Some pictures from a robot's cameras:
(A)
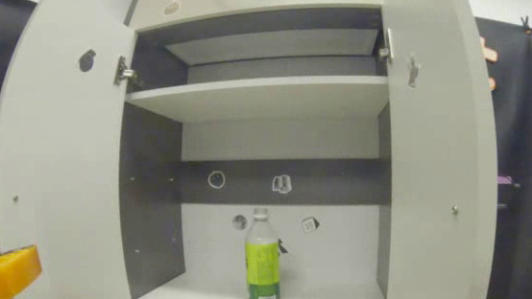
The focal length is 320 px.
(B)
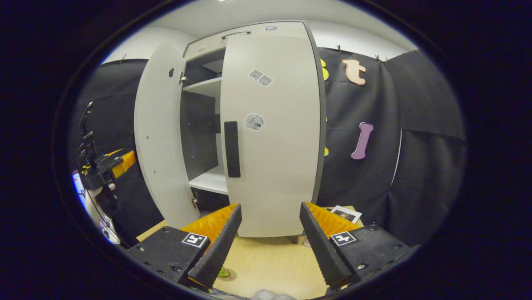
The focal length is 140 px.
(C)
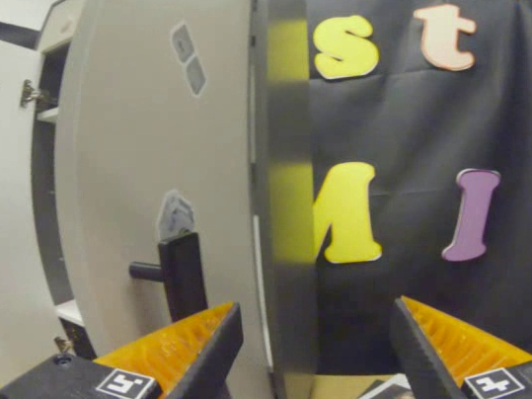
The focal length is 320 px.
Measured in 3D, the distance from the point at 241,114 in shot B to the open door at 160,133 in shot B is 307 mm.
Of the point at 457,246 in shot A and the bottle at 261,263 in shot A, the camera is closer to the point at 457,246 in shot A.
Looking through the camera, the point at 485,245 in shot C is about 674 mm away.
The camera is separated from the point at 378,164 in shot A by 637 mm.
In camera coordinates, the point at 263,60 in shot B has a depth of 238 mm.
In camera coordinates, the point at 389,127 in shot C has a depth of 744 mm.
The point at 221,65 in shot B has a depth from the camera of 475 mm.
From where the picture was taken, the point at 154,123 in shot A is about 637 mm away.
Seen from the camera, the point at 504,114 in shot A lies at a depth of 772 mm.
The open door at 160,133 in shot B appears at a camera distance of 333 mm.
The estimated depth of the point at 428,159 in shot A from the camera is 255 mm.
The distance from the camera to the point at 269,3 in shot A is 487 mm.
